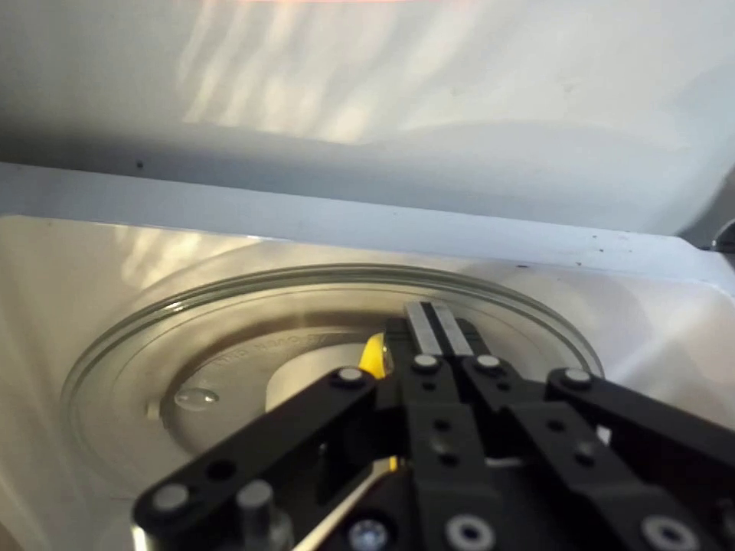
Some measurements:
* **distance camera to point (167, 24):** 16.9 cm
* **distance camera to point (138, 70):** 17.9 cm
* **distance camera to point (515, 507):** 8.7 cm
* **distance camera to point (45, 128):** 19.0 cm
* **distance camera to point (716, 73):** 20.5 cm
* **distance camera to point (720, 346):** 22.7 cm
